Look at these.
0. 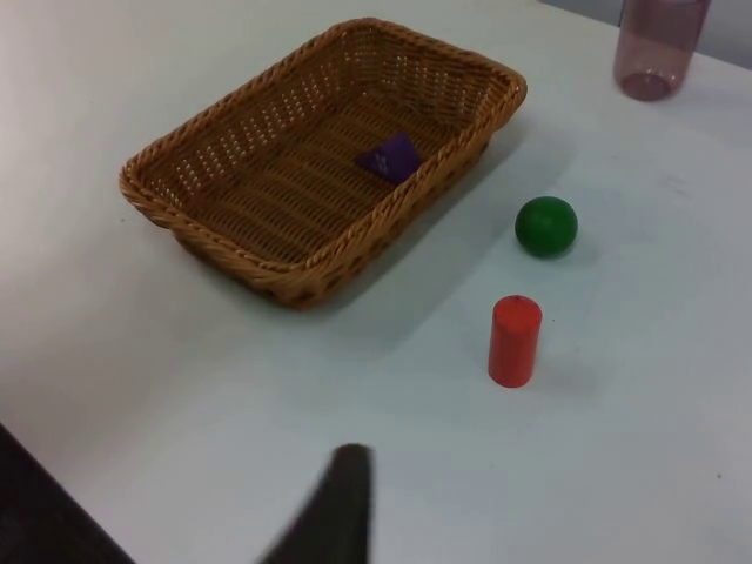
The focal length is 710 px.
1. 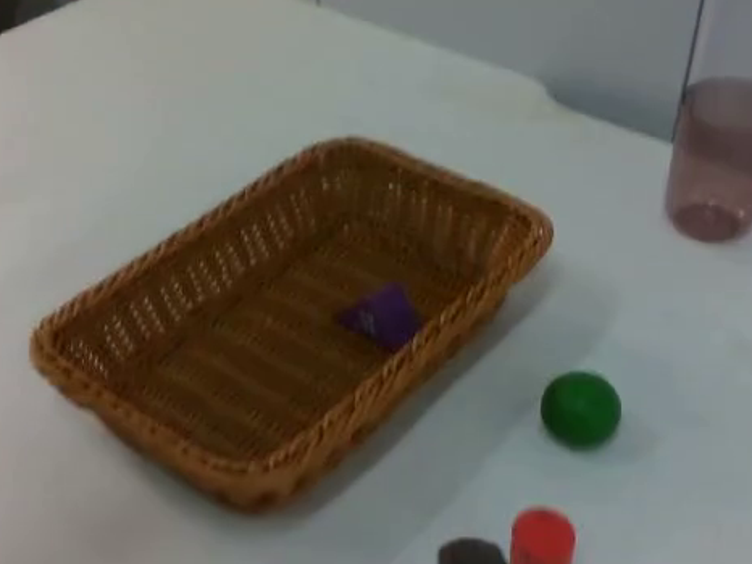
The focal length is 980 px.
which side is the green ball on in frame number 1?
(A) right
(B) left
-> A
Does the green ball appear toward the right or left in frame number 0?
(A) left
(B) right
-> B
